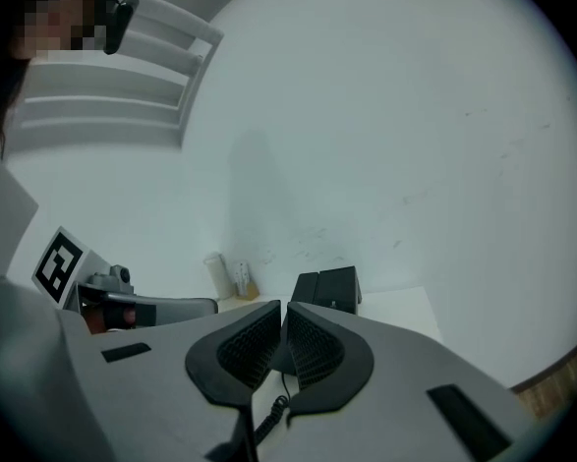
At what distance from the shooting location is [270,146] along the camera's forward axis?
0.374 metres

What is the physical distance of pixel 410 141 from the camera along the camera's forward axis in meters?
0.213

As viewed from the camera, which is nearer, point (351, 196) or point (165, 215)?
point (351, 196)

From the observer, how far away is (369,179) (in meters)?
0.273

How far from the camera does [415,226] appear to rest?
24.3cm

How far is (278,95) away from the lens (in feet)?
1.069

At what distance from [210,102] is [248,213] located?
0.536 m

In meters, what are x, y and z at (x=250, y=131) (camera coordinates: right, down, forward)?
(-0.118, -0.310, 0.398)

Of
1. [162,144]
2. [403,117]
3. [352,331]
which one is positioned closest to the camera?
[352,331]

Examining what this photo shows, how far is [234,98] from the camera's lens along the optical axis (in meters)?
0.403

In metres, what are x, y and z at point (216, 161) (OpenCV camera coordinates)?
(-0.275, -0.265, 0.502)

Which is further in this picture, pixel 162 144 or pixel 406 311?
pixel 162 144

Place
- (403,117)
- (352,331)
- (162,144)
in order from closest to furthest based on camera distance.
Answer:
(352,331), (403,117), (162,144)

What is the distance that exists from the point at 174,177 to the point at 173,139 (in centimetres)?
24.2

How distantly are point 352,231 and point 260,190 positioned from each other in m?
0.274

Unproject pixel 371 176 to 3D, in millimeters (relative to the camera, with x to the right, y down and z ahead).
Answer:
(169, -110, 270)

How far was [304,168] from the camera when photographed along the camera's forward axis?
0.341 meters

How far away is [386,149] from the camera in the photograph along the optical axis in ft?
0.791

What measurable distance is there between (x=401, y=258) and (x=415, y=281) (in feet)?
0.212

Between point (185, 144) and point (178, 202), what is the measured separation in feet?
1.032

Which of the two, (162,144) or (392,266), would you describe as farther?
(162,144)

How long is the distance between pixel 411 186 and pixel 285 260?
14.02 inches

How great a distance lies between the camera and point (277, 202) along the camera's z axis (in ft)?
1.309
